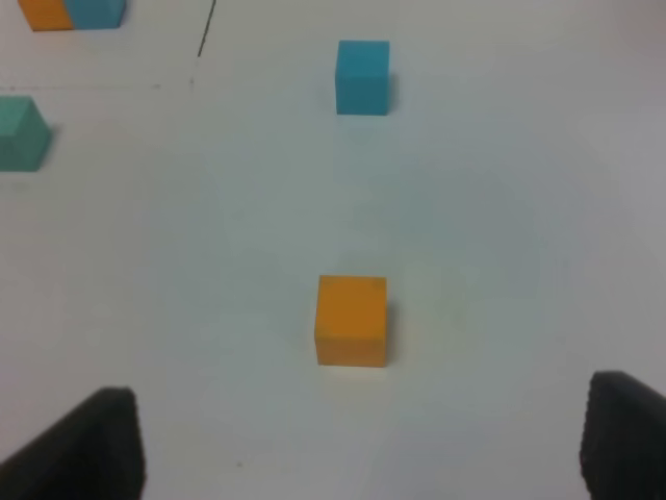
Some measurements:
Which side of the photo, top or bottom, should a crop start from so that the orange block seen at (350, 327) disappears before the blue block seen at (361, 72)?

Bottom

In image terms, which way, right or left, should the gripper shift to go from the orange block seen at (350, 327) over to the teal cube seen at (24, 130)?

Left

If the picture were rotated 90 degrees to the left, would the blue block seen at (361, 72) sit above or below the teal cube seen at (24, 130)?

Above

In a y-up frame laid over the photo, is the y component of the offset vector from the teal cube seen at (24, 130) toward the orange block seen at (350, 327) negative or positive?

Negative

